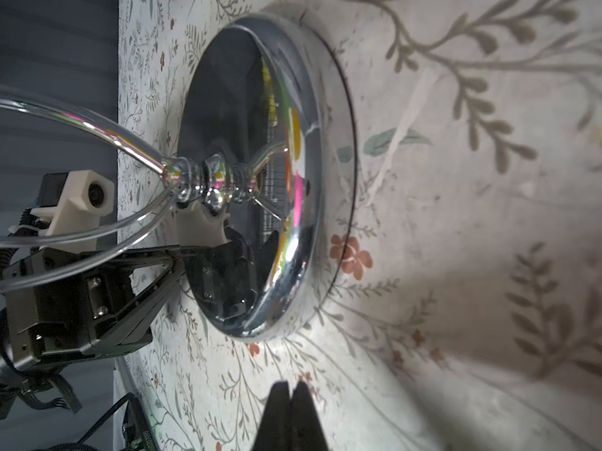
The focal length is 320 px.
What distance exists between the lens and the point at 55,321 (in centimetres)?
19.8

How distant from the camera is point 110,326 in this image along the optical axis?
0.21m

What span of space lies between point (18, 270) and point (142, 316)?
8.1 centimetres

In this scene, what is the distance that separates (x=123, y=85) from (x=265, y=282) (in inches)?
19.85

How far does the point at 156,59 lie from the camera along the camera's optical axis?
0.32 m

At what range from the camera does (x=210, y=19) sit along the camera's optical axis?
0.21 metres

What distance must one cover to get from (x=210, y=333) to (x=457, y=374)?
17.3 cm

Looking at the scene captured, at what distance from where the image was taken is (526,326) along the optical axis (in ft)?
0.24

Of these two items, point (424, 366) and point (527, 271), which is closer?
point (527, 271)

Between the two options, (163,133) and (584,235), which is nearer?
(584,235)

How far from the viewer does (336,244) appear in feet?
0.39

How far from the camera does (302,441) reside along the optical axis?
0.07m

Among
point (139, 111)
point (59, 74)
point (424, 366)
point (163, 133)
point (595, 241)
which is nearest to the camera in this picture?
point (595, 241)

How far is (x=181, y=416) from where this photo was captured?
0.888 ft

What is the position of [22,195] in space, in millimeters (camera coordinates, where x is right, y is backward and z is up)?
(-456, -499, 47)

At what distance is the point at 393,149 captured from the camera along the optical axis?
99mm

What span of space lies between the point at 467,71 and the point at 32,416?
0.76 meters

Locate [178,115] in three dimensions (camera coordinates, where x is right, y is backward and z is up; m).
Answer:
(-0.107, -0.269, 0.089)

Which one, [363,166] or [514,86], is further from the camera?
[363,166]

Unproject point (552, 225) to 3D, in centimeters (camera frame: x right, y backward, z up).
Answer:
(5.3, -6.8, 0.0)

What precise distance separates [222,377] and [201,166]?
5.10 inches

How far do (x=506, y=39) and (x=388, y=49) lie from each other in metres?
0.03

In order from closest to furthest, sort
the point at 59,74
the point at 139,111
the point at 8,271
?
the point at 8,271 → the point at 139,111 → the point at 59,74
